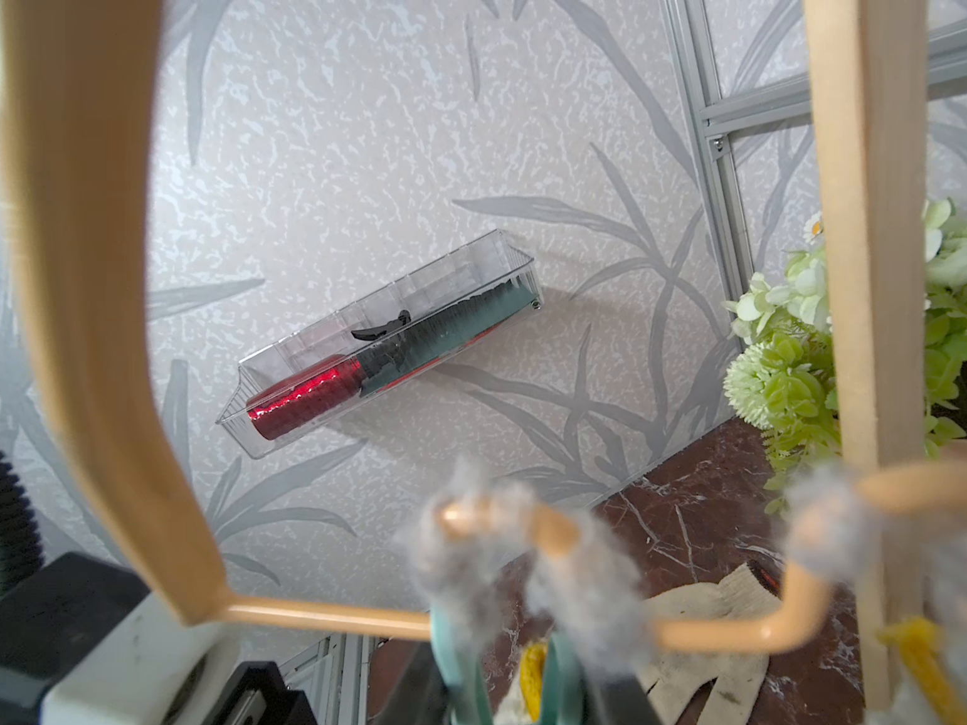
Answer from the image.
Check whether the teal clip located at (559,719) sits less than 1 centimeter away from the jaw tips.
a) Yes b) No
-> b
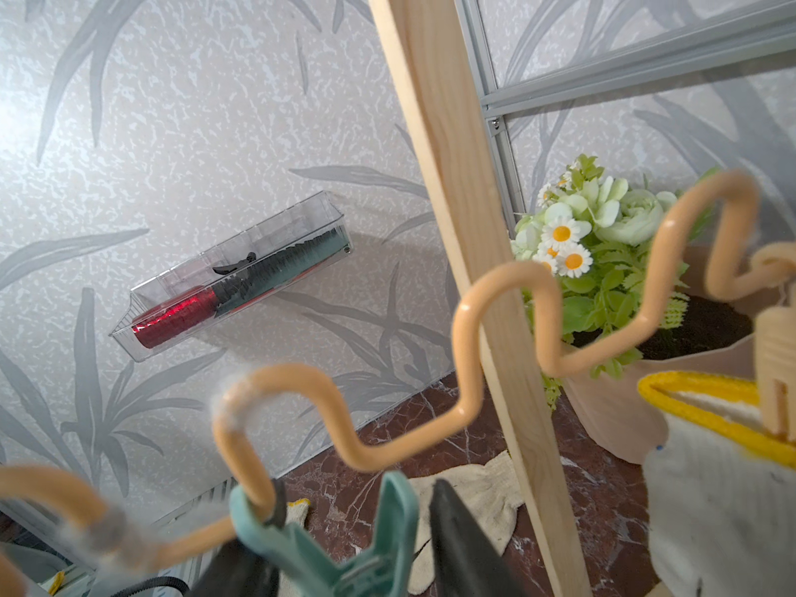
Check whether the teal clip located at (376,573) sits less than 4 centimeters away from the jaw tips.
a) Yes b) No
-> a
